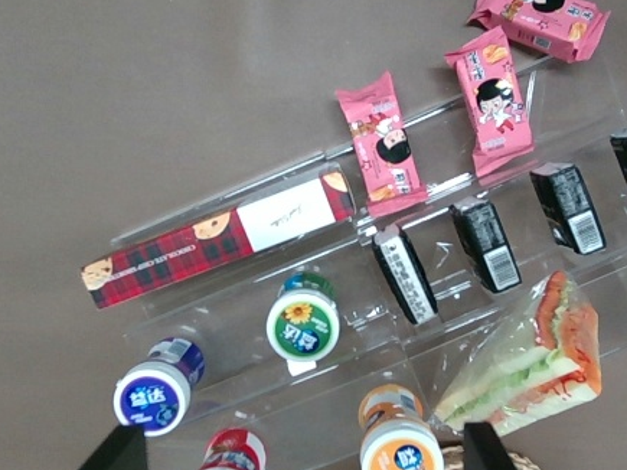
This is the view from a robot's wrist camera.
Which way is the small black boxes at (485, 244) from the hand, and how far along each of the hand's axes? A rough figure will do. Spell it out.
Right by twelve centimetres, up by one centimetre and forward by twenty-nine centimetres.
